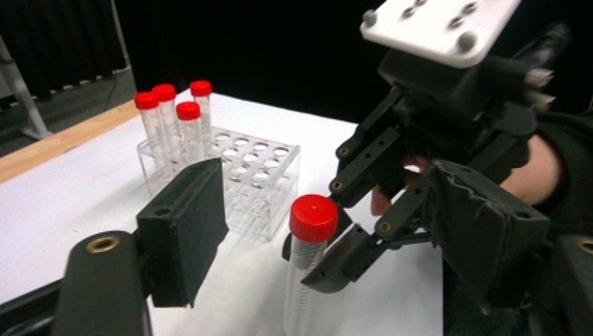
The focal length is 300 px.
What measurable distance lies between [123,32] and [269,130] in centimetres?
115.2

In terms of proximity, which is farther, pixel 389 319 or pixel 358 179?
pixel 389 319

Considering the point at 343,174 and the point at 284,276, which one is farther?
the point at 284,276

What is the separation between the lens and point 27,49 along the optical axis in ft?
5.765

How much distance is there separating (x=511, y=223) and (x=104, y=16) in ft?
8.751

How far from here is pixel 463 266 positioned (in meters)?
0.076

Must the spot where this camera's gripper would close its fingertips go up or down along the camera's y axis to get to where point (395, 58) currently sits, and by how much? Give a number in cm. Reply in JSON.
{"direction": "up", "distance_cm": 5.5}

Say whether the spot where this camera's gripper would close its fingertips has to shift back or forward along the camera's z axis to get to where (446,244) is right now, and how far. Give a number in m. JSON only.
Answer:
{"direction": "back", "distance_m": 0.030}

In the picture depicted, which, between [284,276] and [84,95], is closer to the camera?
[284,276]

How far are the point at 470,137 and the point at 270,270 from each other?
21.1 centimetres

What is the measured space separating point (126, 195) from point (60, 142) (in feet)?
0.734

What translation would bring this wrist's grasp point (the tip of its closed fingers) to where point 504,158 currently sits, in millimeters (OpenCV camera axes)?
(80, -12, 17)

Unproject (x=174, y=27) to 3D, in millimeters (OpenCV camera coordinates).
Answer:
(-512, -590, 1262)

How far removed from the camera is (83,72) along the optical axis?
2077mm

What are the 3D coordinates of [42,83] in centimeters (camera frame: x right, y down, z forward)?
(-158.0, -53.0, 187.3)

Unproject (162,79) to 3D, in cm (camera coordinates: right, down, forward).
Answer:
(-62.6, -41.8, 141.6)

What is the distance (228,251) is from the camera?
0.302 meters

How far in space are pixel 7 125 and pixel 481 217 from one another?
2233mm

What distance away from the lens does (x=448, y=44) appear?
0.352ft

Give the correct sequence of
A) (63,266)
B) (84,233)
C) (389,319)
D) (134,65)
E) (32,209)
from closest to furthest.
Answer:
(389,319), (63,266), (84,233), (32,209), (134,65)

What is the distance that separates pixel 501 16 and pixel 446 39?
0.71 inches

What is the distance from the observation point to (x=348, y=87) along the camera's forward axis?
3.066 feet

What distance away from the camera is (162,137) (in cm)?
31.5

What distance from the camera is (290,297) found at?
0.557ft

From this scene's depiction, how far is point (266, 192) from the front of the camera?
28.1cm

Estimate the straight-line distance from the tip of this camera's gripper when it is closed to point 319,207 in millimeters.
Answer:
25

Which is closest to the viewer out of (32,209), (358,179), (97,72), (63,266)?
(358,179)
